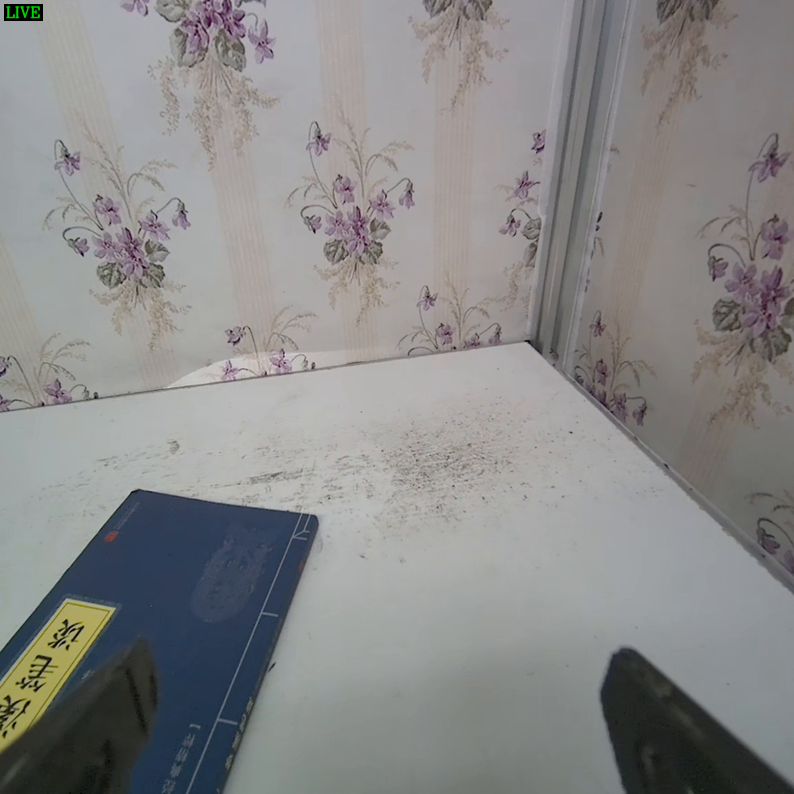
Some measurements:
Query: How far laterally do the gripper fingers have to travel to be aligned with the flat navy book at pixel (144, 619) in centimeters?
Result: 11.6 centimetres to the left.
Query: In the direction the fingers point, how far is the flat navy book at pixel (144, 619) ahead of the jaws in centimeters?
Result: Roughly 10.7 centimetres.
